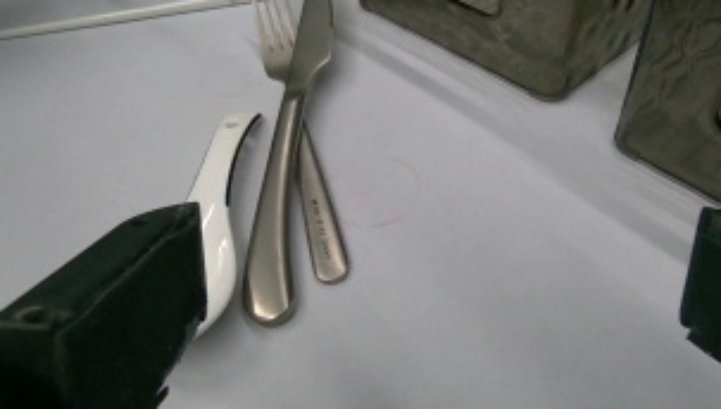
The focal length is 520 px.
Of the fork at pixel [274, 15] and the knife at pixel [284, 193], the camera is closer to the knife.
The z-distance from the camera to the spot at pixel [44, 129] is 0.28 meters.
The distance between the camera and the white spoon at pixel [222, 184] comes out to 0.21 meters.
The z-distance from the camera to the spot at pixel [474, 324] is 0.17 meters.
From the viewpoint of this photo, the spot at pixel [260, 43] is 0.30 meters away.
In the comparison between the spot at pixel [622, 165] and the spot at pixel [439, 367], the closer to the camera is the spot at pixel [439, 367].
